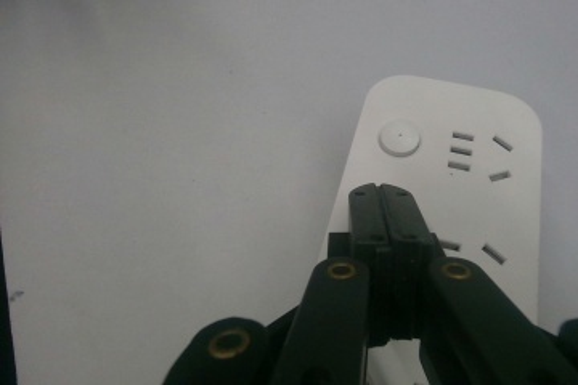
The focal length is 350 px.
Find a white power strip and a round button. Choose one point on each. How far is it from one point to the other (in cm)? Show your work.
White power strip: at (472, 193), depth ≈ 11.8 cm
Round button: at (398, 138), depth ≈ 12.5 cm
Difference across the image ≈ 3.1 cm
Depth difference = 12.5 - 11.8 = 0.7 cm
Straight-line distance = √(difference across the image² + depth difference²) = √(3.1² + 0.7²) = 3.2 cm
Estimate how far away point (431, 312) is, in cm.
6.8
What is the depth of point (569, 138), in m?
0.165
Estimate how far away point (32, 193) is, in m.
0.153
